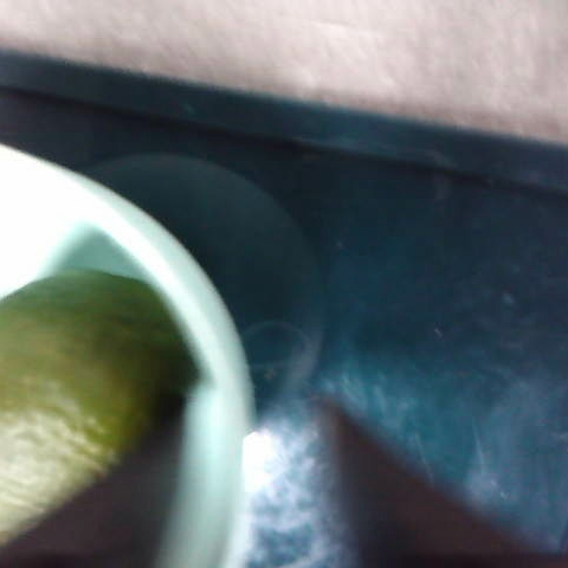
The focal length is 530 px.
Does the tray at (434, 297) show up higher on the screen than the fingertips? Yep
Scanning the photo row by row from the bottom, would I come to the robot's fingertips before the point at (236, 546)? Nope
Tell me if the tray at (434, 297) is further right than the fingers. Yep
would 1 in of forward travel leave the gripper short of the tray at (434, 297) Nope
